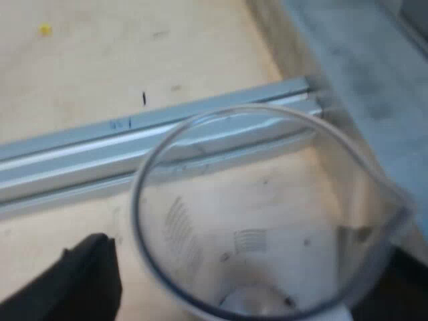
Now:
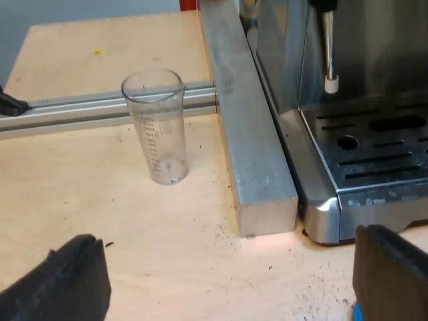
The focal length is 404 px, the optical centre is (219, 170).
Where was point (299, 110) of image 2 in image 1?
out of view
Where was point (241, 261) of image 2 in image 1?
out of view
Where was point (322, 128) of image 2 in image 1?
out of view
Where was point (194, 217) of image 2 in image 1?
out of view
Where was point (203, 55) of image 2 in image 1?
[250, 17]
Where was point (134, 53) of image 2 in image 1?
[115, 24]
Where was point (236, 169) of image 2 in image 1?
out of view
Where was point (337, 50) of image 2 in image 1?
out of view
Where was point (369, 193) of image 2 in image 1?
out of view
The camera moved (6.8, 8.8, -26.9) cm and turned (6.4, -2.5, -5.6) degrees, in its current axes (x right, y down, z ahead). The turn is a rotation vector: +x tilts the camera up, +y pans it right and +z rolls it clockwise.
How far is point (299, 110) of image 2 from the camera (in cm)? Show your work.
Match in image 1: out of view, so can't triangulate
Depth ≈ 40.9 cm
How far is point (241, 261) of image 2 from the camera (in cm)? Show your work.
Match in image 1: out of view, so can't triangulate
Depth ≈ 36.0 cm
